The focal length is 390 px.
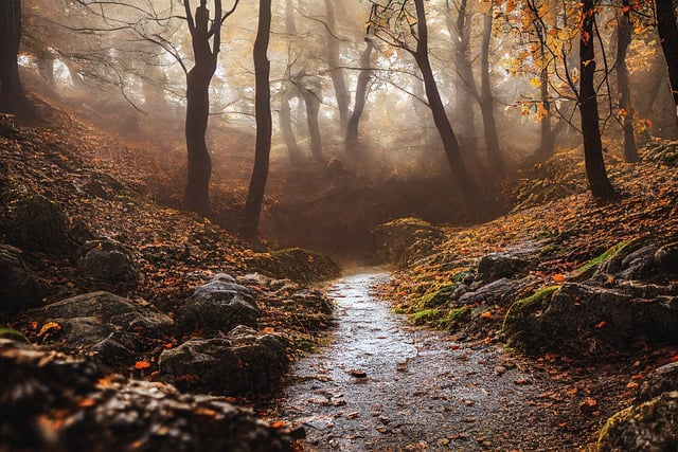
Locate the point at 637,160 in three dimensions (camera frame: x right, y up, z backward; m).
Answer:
(9.52, 2.10, -12.52)

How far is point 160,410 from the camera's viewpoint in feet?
3.85

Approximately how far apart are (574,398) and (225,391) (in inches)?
124

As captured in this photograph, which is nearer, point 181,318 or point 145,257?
point 181,318

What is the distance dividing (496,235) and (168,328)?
332 inches

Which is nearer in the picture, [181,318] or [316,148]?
[181,318]

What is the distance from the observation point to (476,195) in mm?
15102

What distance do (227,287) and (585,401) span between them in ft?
15.6

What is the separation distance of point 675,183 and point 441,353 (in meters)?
6.23

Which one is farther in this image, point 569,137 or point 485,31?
point 569,137

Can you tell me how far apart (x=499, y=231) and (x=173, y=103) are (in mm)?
22960

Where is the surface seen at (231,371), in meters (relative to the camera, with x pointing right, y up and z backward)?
(-1.08, -1.45, -3.92)

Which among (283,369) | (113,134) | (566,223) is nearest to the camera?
(283,369)

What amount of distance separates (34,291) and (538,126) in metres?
27.8

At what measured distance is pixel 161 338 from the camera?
4.77m

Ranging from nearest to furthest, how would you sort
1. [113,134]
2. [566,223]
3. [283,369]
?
[283,369] → [566,223] → [113,134]

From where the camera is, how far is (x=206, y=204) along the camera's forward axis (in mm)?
12695

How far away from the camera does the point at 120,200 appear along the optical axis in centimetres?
989

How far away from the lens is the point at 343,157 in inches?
886

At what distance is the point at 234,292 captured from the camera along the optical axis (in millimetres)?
5961

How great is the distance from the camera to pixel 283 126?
24812mm

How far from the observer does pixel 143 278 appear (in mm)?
6477

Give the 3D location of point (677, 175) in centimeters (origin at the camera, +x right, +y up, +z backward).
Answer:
(697, 105, -809)
